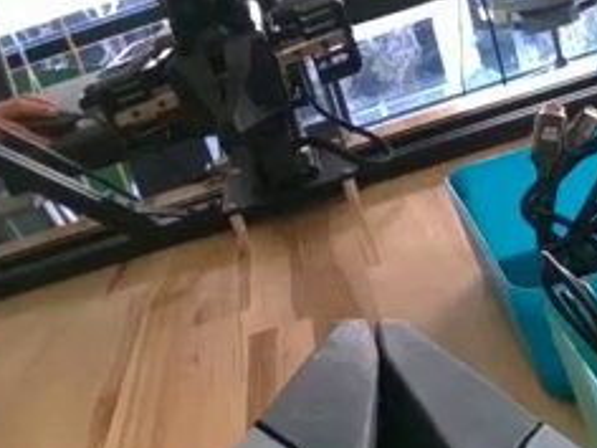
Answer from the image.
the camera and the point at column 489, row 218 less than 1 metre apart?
Yes.
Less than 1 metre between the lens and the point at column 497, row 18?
No.
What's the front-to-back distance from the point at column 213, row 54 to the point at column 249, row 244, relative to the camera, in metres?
0.132 metres.
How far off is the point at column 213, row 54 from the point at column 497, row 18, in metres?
2.932 metres.
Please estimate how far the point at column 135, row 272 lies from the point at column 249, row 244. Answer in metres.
0.111 metres.
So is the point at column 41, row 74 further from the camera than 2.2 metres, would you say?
Yes.
